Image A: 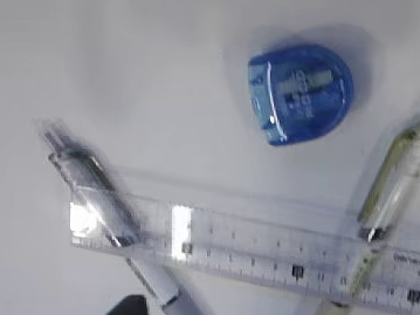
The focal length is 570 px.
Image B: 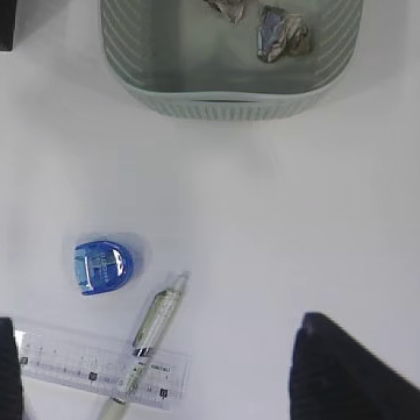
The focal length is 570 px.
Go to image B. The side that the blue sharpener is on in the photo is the left.
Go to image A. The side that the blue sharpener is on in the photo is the right.
